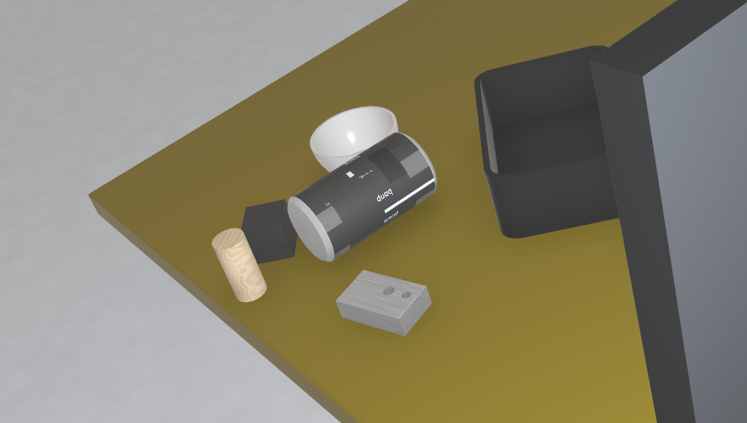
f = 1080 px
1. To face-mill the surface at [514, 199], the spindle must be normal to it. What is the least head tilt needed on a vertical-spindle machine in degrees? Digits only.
90
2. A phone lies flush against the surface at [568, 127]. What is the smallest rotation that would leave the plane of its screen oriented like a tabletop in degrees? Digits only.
0
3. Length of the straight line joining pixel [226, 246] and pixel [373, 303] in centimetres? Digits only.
13.9
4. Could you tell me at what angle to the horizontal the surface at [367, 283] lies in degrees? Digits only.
0
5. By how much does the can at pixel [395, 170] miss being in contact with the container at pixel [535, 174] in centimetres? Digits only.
4.7
